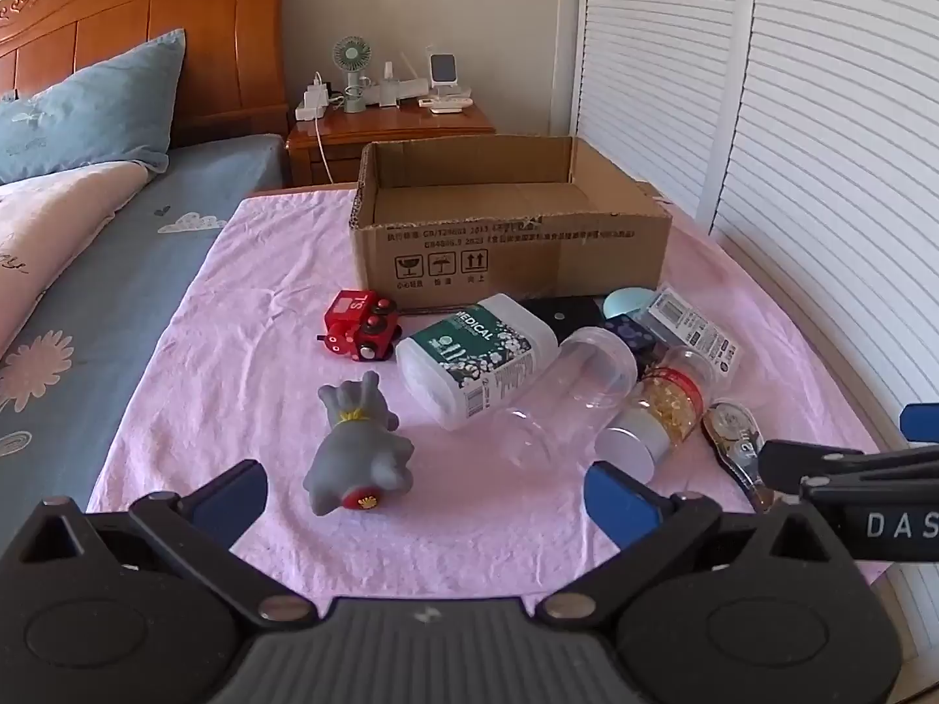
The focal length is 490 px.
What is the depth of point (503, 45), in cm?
122.1
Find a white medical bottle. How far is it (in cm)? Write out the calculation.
Location: (470, 363)
Edges: (410, 393), (547, 324)
Size in pixels = sqrt((547 - 410)^2 + (393 - 324)^2) = 153 px
Actual size: about 9.5 cm
Distance from the camera = focal length * actual size / size in pixels = 490 * 9.5 / 153 = 30.4 cm
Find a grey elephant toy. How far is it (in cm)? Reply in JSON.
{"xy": [361, 460], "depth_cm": 22.9}
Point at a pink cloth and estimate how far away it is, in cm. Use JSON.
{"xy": [237, 368], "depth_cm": 34.0}
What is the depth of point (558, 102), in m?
1.334
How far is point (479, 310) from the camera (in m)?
0.315
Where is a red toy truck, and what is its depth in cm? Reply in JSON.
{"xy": [361, 321], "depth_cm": 33.7}
